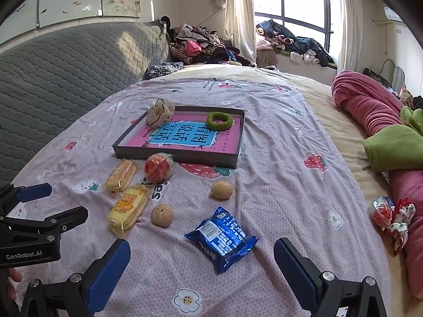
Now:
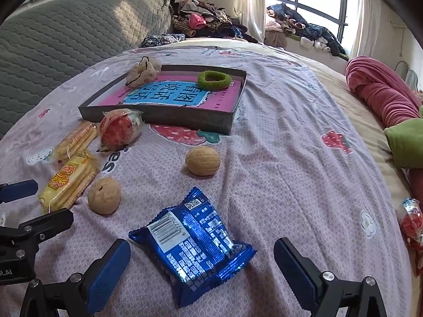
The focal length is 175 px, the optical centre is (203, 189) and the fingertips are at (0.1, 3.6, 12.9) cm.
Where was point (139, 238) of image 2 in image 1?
[192, 237]
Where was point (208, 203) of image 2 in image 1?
[229, 214]
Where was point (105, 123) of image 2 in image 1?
[151, 165]
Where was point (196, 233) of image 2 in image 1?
[225, 230]
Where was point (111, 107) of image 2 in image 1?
[143, 149]
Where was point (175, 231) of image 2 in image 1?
[214, 230]
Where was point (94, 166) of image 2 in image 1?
[146, 196]
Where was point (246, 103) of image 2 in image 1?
[245, 140]
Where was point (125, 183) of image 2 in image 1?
[173, 206]
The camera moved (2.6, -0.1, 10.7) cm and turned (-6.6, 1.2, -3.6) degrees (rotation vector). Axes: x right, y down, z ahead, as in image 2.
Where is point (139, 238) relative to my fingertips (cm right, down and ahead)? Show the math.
In image 1: (192, 237)
Lens distortion: too large to triangulate
Depth by eye: about 12.1 cm
Right of the camera: about -4.8 cm
Down from the camera: about 3.7 cm
From the fingertips = (right, down, depth) - fingertips = (-4.8, 3.7, 12.1) - (0.1, 3.6, 12.9) = (-4.9, 0.1, -0.8) cm
Between the fingers? maybe
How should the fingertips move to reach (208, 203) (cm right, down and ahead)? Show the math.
In image 1: (229, 214)
Lens distortion: too large to triangulate
Depth by eye: about 13.1 cm
Right of the camera = (x - centre x) * depth / focal length = (208 - 203) * 13.1 / 175 = 0.4 cm
Down from the camera = (y - centre y) * depth / focal length = (203 - 189) * 13.1 / 175 = 1.0 cm
From the fingertips = (right, down, depth) - fingertips = (0.4, 1.0, 13.1) - (0.1, 3.6, 12.9) = (0.3, -2.6, 0.2) cm
Between the fingers? no
